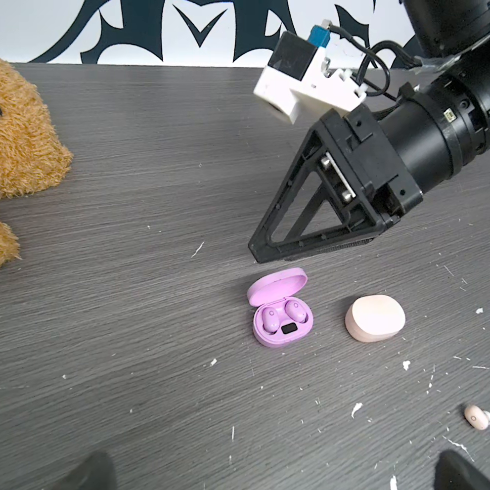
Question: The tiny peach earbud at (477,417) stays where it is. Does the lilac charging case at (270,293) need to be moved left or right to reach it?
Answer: right

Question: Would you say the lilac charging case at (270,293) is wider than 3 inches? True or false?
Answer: false

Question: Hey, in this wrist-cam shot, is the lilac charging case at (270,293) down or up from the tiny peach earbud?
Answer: up

